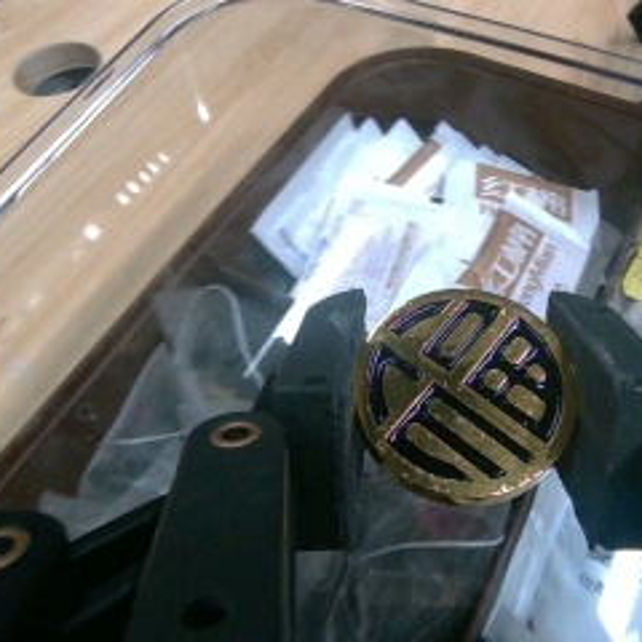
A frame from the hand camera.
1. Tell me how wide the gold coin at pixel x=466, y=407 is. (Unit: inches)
Something like 1.4in.
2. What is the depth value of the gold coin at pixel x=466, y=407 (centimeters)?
Maybe 9.2cm.
